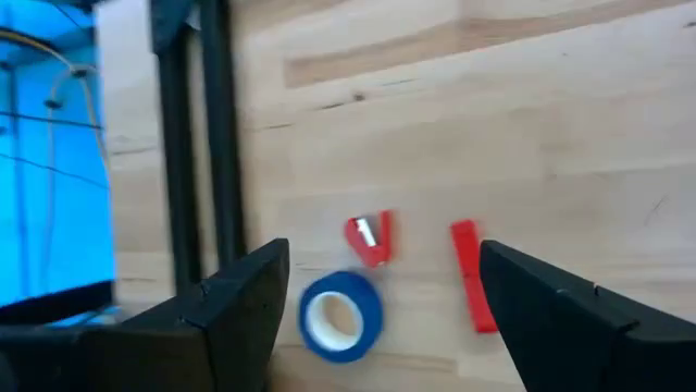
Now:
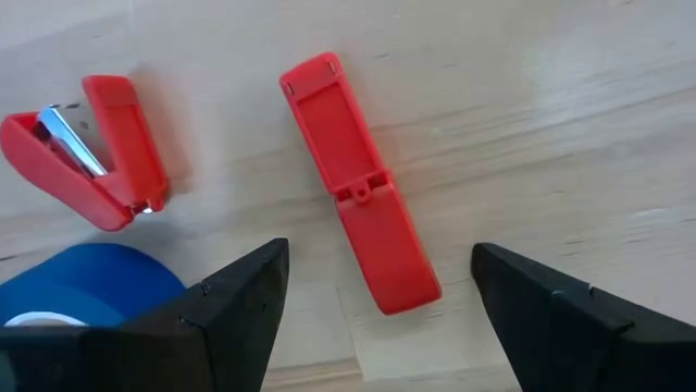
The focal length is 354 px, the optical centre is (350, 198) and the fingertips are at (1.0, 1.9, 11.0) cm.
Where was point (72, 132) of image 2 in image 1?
[368, 228]
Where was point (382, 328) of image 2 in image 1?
[473, 346]
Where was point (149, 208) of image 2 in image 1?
[383, 262]
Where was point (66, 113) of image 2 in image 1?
[366, 220]
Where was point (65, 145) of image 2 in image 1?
[364, 232]
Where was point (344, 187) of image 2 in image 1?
[468, 272]
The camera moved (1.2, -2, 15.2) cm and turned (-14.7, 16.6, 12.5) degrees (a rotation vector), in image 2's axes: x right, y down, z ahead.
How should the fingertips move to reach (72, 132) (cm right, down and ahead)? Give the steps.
In image 1: (368, 228)
Lens distortion: small
With the camera's turn undone = (368, 228) rotated by (14.7, -16.6, -12.5) degrees = (260, 143)
Shift in x = 260 - 72 = 188 px
Pixels from centre = 260 - 350 = -90 px
Depth = (focal length * move right - pixels from centre * move ahead) / shift = (354 * 1.2 - (-90) * 15.2) / 188 = (424.8 - (-1368)) / 188 = 1792.8 / 188 = 9.5 cm
Right of the camera = (x - centre x) * depth / focal length = (72 - 350) * 9.5 / 354 = -7.5 cm
Down from the camera = (y - centre y) * depth / focal length = (132 - 198) * 9.5 / 354 = -1.8 cm
Offset = (right, down, depth) - fingertips = (-7.5, -1.8, 9.5) - (1.0, 1.9, 11.0) = (-8.5, -3.7, -1.5) cm
Would the fingertips close on that exact spot? no
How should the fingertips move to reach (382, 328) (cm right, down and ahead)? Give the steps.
In image 1: (473, 346)
Lens distortion: small
With the camera's turn undone = (473, 346) rotated by (14.7, -16.6, -12.5) degrees = (378, 227)
Shift in y = 227 - 328 = -101 px
Pixels from centre = 227 - 198 = 29 px
Depth = (focal length * move down - pixels from centre * move ahead) / shift = (354 * (-2) - 29 * 15.2) / (-101) = (-708 - 440.8) / (-101) = -1148.8 / (-101) = 11.4 cm
Right of the camera = (x - centre x) * depth / focal length = (382 - 350) * 11.4 / 354 = 1.0 cm
Down from the camera = (y - centre y) * depth / focal length = (328 - 198) * 11.4 / 354 = 4.2 cm
Offset = (right, down, depth) - fingertips = (1.0, 4.2, 11.4) - (1.0, 1.9, 11.0) = (0.0, 2.3, 0.4) cm
Would the fingertips close on that exact spot? no
